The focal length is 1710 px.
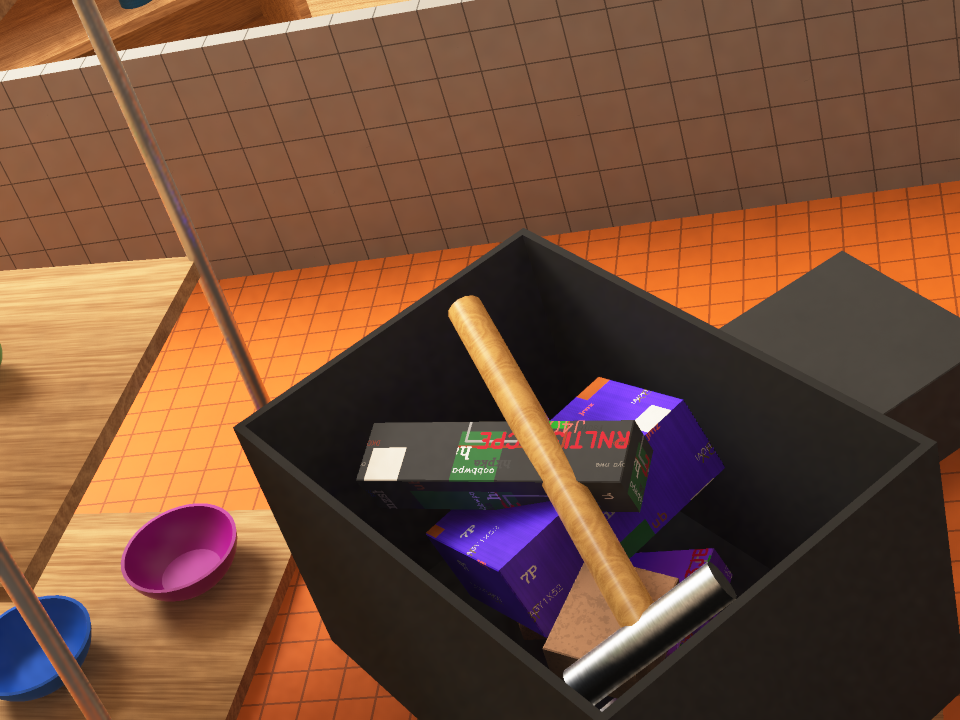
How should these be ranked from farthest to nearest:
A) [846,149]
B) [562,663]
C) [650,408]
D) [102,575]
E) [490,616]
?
1. [846,149]
2. [102,575]
3. [490,616]
4. [650,408]
5. [562,663]

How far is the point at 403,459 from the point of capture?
3.712 ft

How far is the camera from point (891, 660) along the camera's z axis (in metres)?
1.033

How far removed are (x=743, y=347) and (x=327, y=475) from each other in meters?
0.316

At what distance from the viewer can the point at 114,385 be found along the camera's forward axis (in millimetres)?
1125

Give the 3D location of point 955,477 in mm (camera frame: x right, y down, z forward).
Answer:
(347, 86, 1247)

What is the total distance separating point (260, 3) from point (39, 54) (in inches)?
18.12

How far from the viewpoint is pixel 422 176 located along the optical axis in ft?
5.200

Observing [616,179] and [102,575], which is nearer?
[102,575]

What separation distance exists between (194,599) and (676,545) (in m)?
0.378

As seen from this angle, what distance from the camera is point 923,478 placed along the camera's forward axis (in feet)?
3.202

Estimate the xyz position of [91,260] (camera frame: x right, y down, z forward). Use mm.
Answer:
(-387, -99, 1702)

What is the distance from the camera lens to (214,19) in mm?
2722

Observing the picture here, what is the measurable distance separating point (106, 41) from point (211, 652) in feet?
1.519

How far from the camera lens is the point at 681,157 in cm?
153.6

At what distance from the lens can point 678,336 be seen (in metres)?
1.131

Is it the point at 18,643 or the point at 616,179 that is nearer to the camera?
the point at 18,643
